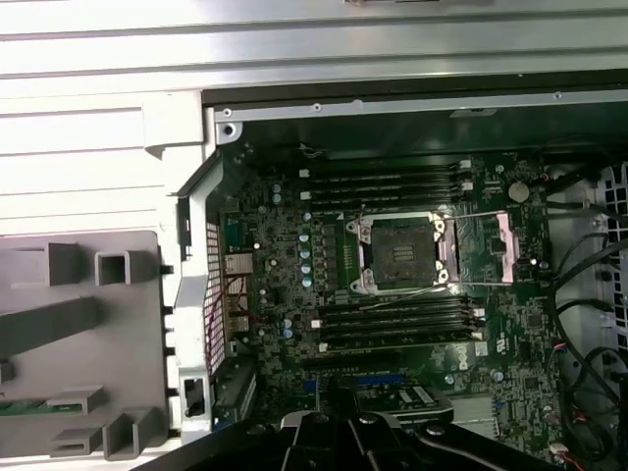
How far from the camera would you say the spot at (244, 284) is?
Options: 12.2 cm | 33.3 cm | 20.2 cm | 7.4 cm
33.3 cm
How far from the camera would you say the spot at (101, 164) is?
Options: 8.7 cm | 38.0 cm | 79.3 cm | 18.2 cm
38.0 cm
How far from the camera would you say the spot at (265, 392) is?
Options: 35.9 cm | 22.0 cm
35.9 cm
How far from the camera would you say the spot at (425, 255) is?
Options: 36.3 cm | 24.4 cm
36.3 cm
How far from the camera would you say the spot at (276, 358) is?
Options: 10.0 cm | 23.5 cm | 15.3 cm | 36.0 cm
36.0 cm
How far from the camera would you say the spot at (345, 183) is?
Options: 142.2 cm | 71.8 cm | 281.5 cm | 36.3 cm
36.3 cm
